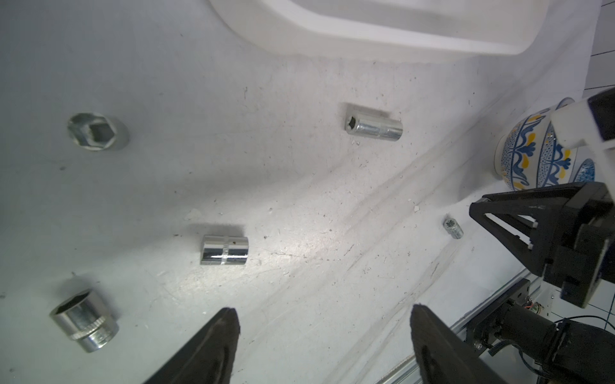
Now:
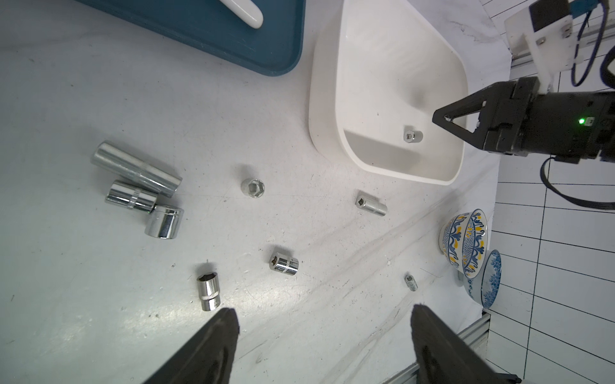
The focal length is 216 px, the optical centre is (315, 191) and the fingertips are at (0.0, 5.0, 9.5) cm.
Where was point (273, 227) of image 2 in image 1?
[189, 195]
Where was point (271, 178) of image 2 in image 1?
[153, 108]
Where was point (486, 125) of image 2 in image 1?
out of view
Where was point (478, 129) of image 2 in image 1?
out of view
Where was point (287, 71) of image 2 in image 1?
out of view
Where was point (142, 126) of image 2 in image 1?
out of view
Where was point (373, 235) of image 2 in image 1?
[385, 173]
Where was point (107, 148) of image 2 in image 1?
out of view
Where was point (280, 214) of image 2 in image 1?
[197, 172]
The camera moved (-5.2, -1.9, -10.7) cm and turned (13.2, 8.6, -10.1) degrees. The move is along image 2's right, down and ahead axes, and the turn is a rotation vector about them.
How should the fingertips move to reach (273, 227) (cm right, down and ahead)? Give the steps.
Match in image 1: (189, 195)
Lens distortion: small
With the camera's turn undone = (189, 195) rotated by (-13.2, -8.6, 10.1) degrees = (135, 220)
Shift in x = 135 − 273 = -138 px
Pixels from centre = 135 − 315 = -180 px
Depth = (focal length × move right − pixels from centre × move ahead) / shift = (216 × (-5.2) − (-180) × (-10.7)) / (-138) = (-1123.2 − 1926) / (-138) = -3049.2 / (-138) = 22.1 cm
Right of the camera ≈ -4.3 cm
Down from the camera ≈ 3.4 cm
Offset = (right, down, depth) − fingertips = (-4.3, 3.4, 22.1) − (0.0, 5.0, 9.5) = (-4.3, -1.6, 12.6) cm
Between the fingers? no
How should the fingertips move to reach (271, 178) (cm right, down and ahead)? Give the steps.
Match in image 1: (153, 108)
Lens distortion: small
With the camera's turn undone = (153, 108) rotated by (-13.2, -8.6, 10.1) degrees = (126, 124)
Shift in x = 126 − 271 = -145 px
Pixels from centre = 126 − 315 = -189 px
Depth = (focal length × move right − pixels from centre × move ahead) / shift = (216 × (-5.2) − (-189) × (-10.7)) / (-145) = (-1123.2 − 2022.3) / (-145) = -3145.5 / (-145) = 21.7 cm
Right of the camera = (x − centre x) × depth / focal length = (271 − 315) × 21.7 / 216 = -4.4 cm
Down from the camera = (y − centre y) × depth / focal length = (178 − 191) × 21.7 / 216 = -1.3 cm
Offset = (right, down, depth) − fingertips = (-4.4, -1.3, 21.7) − (0.0, 5.0, 9.5) = (-4.4, -6.3, 12.2) cm
Between the fingers? no
